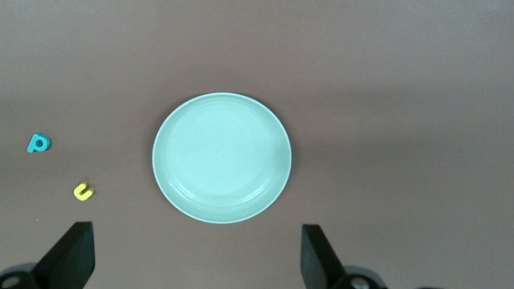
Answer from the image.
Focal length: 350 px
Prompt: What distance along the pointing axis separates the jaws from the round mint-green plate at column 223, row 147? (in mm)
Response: About 353 mm.

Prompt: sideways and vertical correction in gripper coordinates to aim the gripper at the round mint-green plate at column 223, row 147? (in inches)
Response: Right 0.5 in, down 1.8 in.

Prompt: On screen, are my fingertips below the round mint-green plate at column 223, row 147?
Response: Yes.

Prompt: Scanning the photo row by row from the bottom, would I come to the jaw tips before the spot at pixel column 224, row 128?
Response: Yes.

